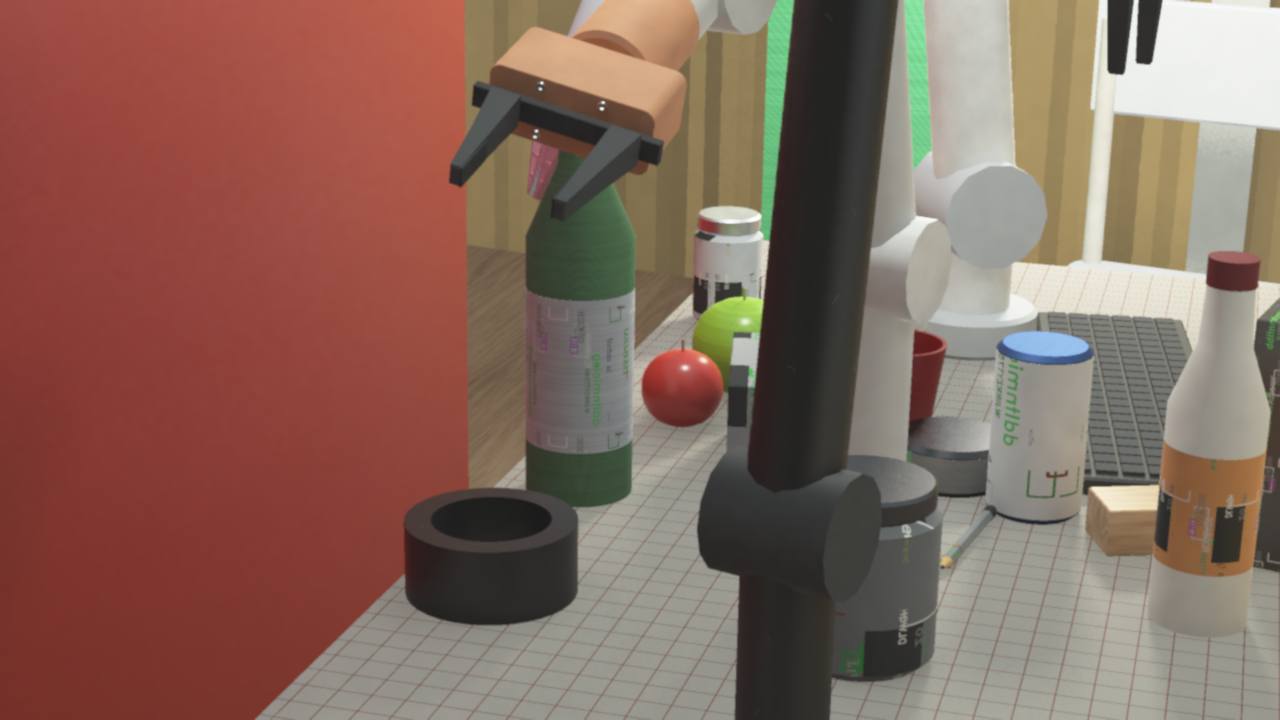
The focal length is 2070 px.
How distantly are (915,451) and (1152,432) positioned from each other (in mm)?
213

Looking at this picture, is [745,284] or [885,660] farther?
[745,284]

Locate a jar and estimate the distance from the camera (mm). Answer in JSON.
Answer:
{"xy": [726, 256], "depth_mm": 1848}

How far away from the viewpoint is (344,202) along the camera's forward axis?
1972 millimetres

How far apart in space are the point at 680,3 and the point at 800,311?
302 mm

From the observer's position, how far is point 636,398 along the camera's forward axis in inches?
66.12

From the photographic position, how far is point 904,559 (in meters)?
1.17

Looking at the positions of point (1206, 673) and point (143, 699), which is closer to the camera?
point (1206, 673)

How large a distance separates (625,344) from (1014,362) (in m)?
0.27

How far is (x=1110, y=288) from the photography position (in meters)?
2.03

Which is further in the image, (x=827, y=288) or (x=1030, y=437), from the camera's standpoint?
(x=1030, y=437)

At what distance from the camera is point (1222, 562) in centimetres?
124.5

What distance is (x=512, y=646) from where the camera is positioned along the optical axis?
123.2 centimetres

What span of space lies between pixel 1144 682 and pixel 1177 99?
6.234 feet

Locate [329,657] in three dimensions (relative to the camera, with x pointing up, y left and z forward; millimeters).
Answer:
(-174, 182, 1214)

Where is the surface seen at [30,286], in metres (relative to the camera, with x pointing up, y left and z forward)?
(0.052, 0.432, 1.467)

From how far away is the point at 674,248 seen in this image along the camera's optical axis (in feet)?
15.46

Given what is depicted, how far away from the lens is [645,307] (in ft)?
14.67
